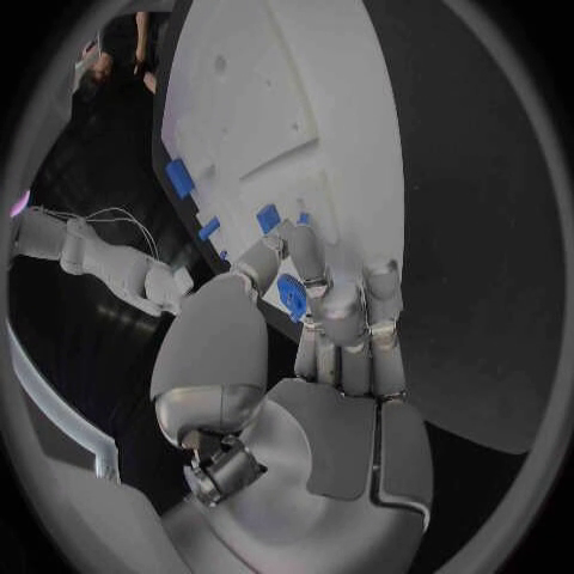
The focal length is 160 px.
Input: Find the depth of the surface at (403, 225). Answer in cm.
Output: 8.9 cm
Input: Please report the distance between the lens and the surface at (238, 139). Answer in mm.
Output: 118 mm
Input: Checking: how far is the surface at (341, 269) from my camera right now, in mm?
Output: 151 mm
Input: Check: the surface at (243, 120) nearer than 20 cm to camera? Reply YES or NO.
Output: YES
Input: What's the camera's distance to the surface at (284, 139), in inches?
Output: 3.7 in
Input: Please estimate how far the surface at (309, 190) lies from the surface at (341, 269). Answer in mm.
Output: 69 mm
